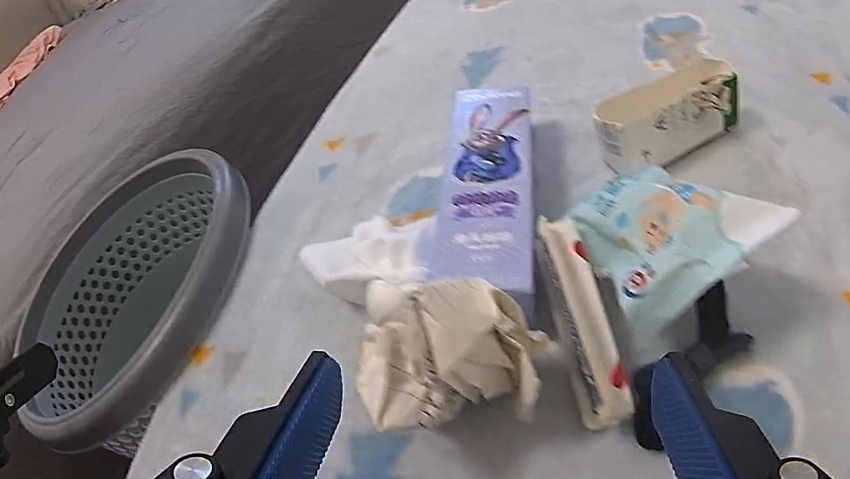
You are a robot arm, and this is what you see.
### Looking at the torn cream carton @ (669,118), how wide is it?
(A) 2.5 centimetres (B) 4.4 centimetres
B

### Based on this photo, what's the distance between the narrow white box @ (583,332) and the crumpled beige paper @ (444,354)?
(A) 1.7 centimetres (B) 2.6 centimetres (C) 6.1 centimetres (D) 4.0 centimetres
C

### Pick the farther one: the narrow white box or the white tissue.
(A) the white tissue (B) the narrow white box
A

### Length of the straight line joining the pale blue wipes packet @ (669,234) and the white tissue @ (362,257)?
(A) 9.5 centimetres (B) 14.8 centimetres
B

